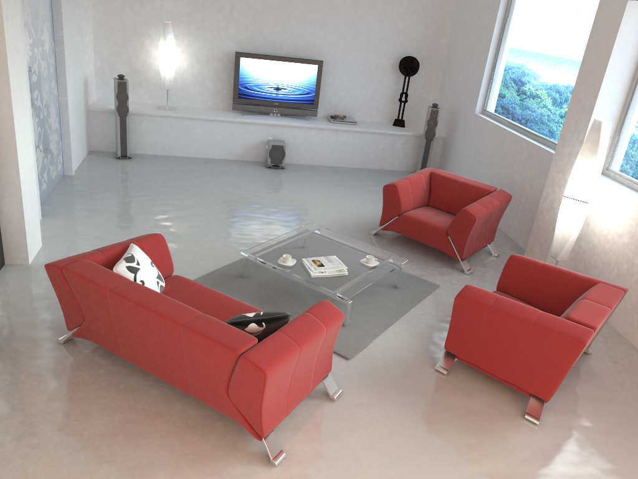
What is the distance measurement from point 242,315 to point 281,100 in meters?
6.06

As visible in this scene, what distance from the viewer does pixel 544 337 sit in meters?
3.66

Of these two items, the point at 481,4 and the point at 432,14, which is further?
the point at 432,14

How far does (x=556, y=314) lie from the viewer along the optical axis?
4.45 meters

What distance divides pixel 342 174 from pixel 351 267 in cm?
384

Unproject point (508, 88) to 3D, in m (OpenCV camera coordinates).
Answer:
(2.53, -2.02, 7.40)

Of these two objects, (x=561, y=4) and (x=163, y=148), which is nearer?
(x=561, y=4)

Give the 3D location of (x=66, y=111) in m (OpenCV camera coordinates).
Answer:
(-3.13, -1.58, 6.83)

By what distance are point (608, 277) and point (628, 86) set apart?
5.94ft

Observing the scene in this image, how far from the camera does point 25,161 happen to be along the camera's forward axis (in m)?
4.76

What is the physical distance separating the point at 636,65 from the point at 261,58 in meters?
5.17

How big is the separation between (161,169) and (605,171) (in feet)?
18.3

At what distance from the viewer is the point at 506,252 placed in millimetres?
6494

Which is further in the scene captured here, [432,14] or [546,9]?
[432,14]

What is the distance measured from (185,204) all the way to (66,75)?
2119mm

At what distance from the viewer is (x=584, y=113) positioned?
5.38m

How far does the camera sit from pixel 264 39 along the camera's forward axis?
28.0 ft

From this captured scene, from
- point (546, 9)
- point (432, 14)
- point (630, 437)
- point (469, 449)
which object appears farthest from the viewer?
point (432, 14)

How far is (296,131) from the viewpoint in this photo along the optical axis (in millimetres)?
8620

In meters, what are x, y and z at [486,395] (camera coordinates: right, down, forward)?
(1.22, 1.13, 4.01)

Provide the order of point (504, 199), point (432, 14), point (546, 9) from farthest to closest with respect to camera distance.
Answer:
point (432, 14)
point (546, 9)
point (504, 199)

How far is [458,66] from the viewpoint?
862 centimetres

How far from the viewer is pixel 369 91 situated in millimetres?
9156
